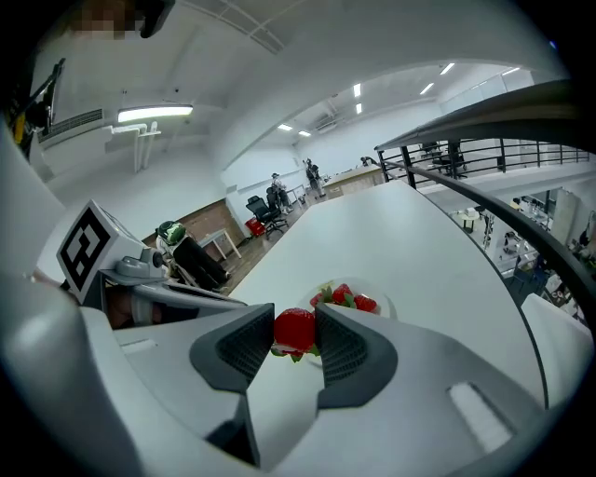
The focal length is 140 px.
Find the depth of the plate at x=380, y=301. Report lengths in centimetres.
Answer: 17.6 cm
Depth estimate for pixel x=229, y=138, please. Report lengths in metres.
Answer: 2.737 m
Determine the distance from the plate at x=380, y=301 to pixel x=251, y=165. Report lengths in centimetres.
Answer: 507.9 cm
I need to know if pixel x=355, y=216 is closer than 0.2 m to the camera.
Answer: no
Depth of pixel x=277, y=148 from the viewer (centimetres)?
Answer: 556.2 cm
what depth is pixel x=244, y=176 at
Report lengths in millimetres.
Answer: 4062 mm
